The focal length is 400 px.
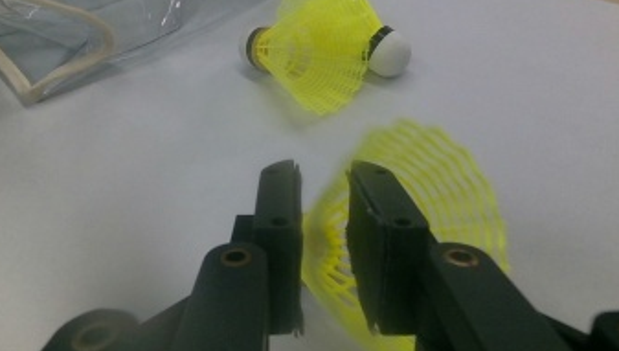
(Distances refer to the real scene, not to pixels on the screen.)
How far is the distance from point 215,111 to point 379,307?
0.185 m

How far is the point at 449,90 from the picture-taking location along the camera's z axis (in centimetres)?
23.9

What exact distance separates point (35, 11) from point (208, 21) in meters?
0.152

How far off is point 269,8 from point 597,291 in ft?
0.932

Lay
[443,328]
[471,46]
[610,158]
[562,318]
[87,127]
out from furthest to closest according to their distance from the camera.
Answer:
[471,46]
[87,127]
[610,158]
[562,318]
[443,328]

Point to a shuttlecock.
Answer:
(461, 199)

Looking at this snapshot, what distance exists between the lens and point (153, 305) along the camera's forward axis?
0.514ft

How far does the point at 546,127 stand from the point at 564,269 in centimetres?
8.5

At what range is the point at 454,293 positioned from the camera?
0.063m

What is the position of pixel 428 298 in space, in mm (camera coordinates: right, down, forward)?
(21, 22, 72)

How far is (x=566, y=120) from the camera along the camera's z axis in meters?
0.217

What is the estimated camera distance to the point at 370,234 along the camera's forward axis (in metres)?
0.084

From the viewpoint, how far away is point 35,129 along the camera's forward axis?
0.234 meters

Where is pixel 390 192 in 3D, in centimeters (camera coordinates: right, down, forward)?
(1.8, 0.4, 9.1)

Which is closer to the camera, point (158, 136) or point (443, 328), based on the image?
point (443, 328)

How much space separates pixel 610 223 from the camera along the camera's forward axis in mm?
174

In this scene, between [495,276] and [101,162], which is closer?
[495,276]

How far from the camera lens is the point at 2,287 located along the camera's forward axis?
0.165 metres
